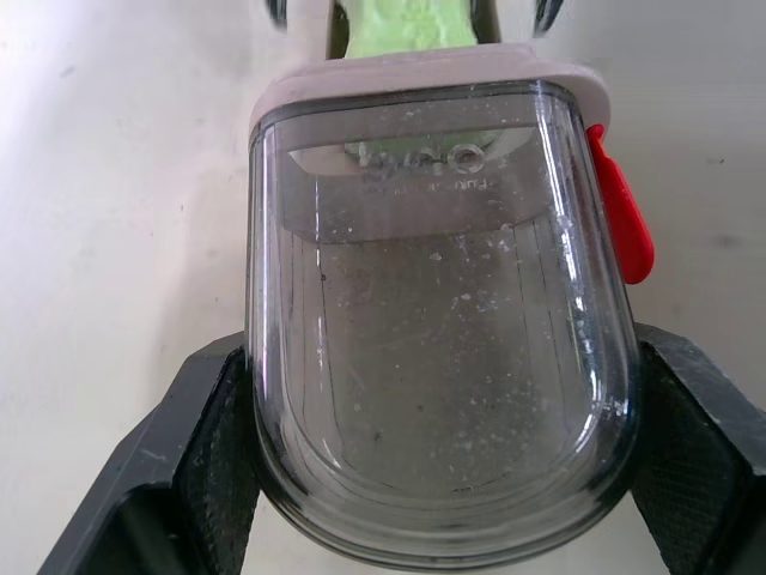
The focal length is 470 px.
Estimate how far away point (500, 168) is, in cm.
8.4
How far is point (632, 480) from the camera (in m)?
0.073
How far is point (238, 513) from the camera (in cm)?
7.6
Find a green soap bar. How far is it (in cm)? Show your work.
Position in the image: (384, 26)
Edge pixels: (350, 29), (470, 21)
Span in the image = √((470 - 350)² + (29 - 21)²) = 120 px
Real span ≈ 2.8 cm
Depth = focal length × real span / span in the image = 470 × 2.8 / 120 = 11.0 cm
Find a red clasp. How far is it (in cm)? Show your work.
Position in the image: (631, 236)
Edge pixels: (599, 125), (643, 279)
Span in the image = √((643 - 599)² + (279 - 125)²) = 160 px
Real span ≈ 3.3 cm
Depth = focal length × real span / span in the image = 470 × 3.3 / 160 = 9.7 cm
